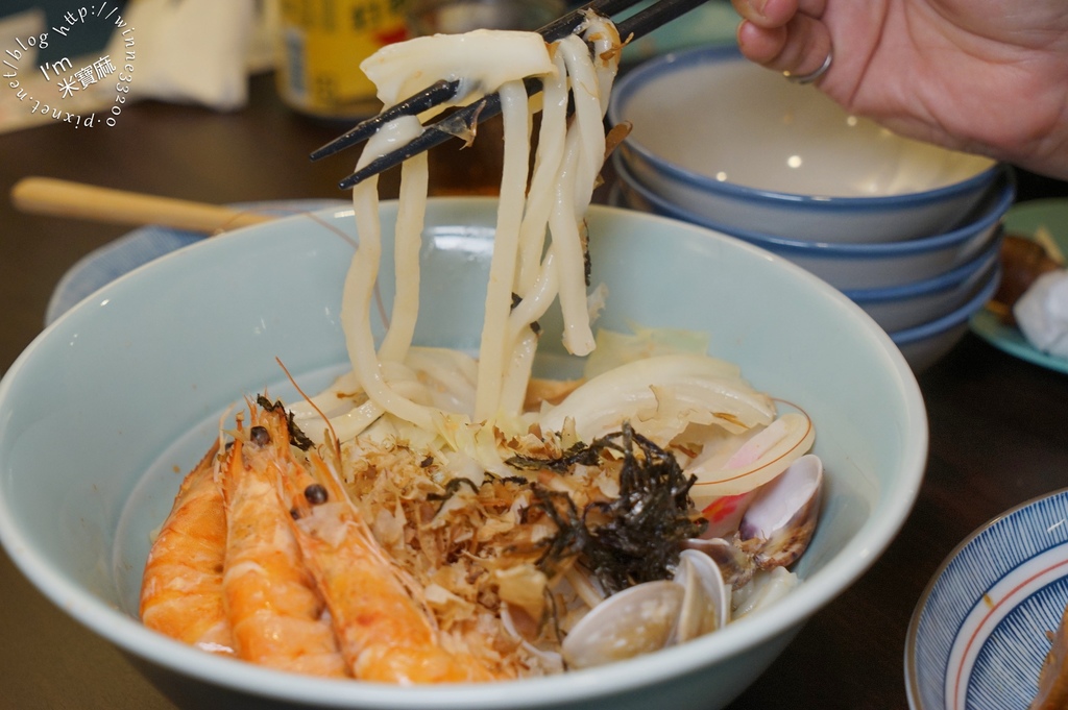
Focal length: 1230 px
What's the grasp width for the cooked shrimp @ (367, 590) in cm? Around 1.9 cm across.
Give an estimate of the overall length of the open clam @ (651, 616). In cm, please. 4.1 cm end to end.
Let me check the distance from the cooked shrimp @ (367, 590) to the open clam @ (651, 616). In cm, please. Looks like 6.6 cm.
